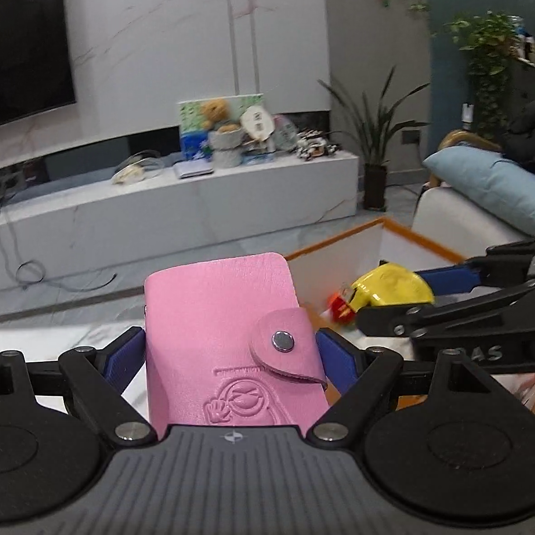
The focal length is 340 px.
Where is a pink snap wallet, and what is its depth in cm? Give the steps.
Location: (227, 334)
Edge pixels: (146, 349), (316, 341)
Apparent size = √((316 − 146)² + (349 − 341)²) = 170 px
Actual size ≈ 7.0 cm
Depth = focal length × actual size ÷ apparent size = 340 × 7.0 ÷ 170 = 14.0 cm
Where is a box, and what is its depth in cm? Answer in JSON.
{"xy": [331, 250], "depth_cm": 39.8}
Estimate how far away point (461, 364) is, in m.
0.077
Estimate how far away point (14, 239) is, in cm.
119.7
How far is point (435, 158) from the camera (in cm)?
77.4
